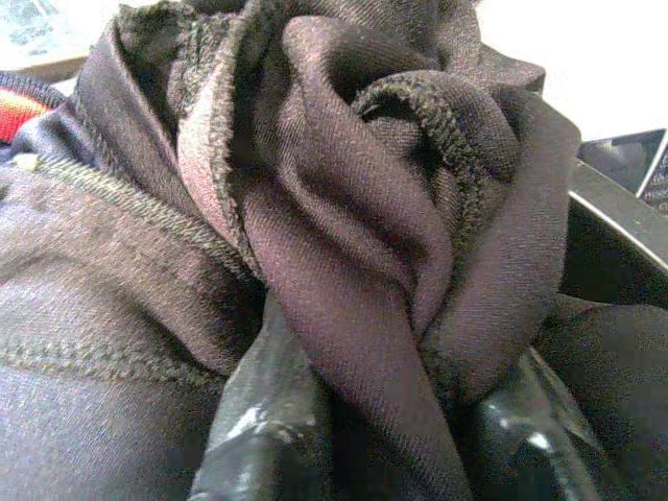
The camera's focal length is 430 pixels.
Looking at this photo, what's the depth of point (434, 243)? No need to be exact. Maybe 6 centimeters.
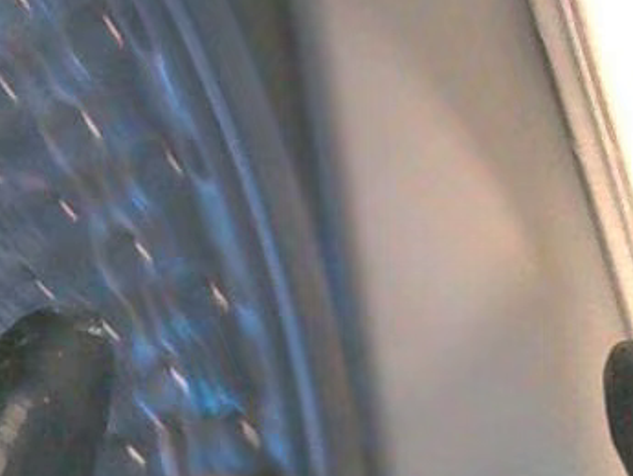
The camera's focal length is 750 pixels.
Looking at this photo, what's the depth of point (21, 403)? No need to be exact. Maybe 7 centimeters.
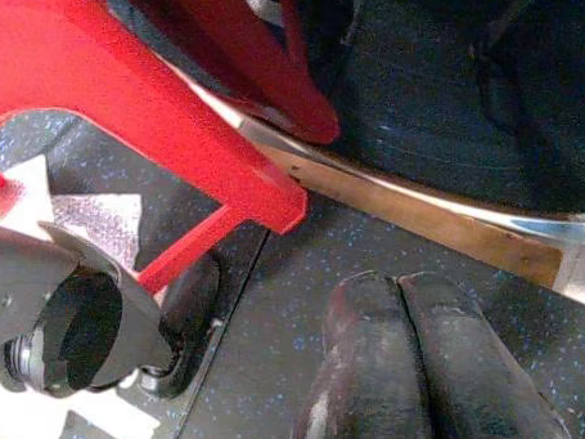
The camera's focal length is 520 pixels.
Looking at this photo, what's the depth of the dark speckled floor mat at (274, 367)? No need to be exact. Maybe 64 centimeters.
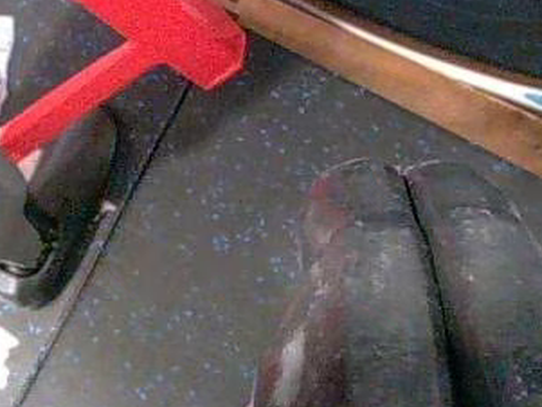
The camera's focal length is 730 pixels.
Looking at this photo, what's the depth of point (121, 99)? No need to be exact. Maybe 67 centimeters.
